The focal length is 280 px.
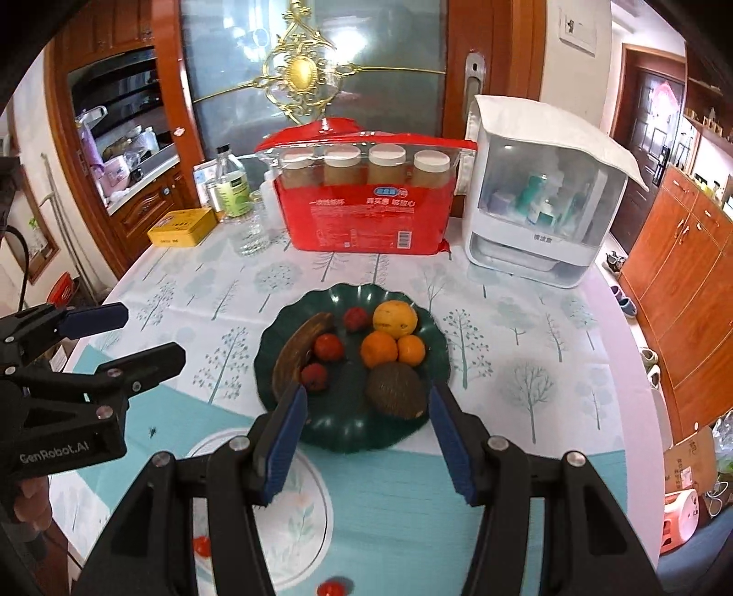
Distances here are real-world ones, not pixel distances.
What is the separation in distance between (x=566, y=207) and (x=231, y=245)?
0.64m

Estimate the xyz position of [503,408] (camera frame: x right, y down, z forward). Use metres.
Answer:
(0.168, 0.115, 0.304)

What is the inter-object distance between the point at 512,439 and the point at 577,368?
16.6 centimetres

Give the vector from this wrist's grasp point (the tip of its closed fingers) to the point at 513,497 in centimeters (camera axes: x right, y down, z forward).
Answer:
(3.6, 1.0, -7.7)

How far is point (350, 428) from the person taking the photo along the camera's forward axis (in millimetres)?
288

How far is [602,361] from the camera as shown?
0.33 metres

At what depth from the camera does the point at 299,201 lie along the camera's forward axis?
1.328ft

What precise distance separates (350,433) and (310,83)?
2.058 feet

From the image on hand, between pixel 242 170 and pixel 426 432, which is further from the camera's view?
pixel 242 170

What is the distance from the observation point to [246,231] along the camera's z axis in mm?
493

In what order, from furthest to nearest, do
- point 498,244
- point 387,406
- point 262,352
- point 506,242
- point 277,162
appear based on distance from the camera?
point 498,244
point 506,242
point 277,162
point 262,352
point 387,406

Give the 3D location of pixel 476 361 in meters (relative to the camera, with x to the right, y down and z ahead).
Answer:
(0.144, 0.062, 0.348)

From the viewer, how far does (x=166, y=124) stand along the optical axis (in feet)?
4.10

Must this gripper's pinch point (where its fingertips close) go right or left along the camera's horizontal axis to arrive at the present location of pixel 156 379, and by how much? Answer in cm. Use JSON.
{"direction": "left", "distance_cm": 10.1}

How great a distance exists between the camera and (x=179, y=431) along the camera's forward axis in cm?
28.3

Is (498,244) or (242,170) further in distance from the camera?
(242,170)

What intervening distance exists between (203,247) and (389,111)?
19.71 inches

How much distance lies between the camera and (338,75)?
40.9 centimetres

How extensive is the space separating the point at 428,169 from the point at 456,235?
206mm

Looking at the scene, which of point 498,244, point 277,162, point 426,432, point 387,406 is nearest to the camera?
point 387,406

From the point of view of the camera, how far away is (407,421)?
11.07 inches

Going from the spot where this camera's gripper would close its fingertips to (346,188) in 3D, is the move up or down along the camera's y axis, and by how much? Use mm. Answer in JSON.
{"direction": "up", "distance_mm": 224}

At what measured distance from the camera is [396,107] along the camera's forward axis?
0.46m

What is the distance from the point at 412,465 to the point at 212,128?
0.81 metres

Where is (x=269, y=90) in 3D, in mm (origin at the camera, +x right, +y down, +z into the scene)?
(-215, -491, 436)

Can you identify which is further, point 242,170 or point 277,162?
point 242,170

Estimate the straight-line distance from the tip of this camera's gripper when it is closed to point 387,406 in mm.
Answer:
151
